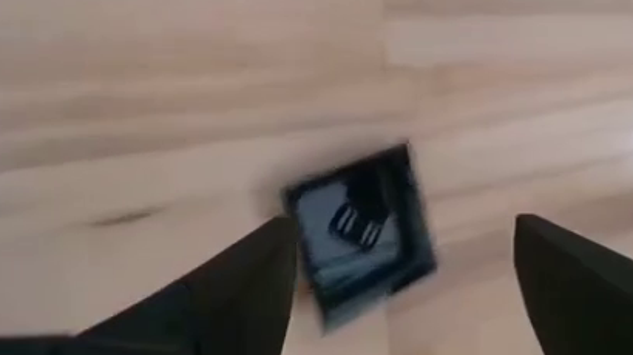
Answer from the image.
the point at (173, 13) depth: 18.6 cm
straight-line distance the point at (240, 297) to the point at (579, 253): 5.4 cm
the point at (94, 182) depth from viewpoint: 17.9 cm
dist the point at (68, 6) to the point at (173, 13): 3.4 cm
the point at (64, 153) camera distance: 17.5 cm
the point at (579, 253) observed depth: 7.9 cm
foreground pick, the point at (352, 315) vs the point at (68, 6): The point at (68, 6)
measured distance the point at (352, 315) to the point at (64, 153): 13.1 cm
